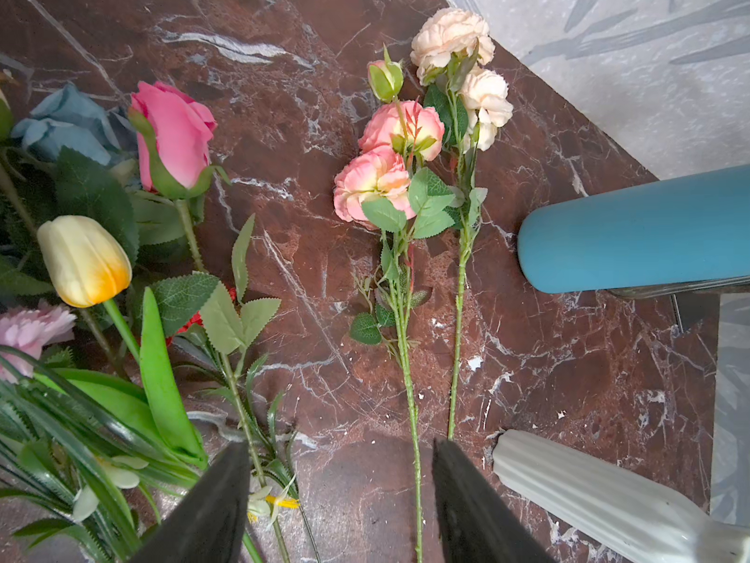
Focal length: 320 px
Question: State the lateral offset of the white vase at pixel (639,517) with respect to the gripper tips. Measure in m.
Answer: Right 0.222 m

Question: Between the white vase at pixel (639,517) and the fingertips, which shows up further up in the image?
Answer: The fingertips

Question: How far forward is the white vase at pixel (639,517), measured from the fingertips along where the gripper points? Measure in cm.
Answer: 7.1 cm

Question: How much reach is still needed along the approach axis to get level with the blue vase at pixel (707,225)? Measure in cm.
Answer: 16.9 cm

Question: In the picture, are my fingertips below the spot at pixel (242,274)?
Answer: Yes

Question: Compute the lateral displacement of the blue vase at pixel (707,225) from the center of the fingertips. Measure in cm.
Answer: Right 28.0 cm

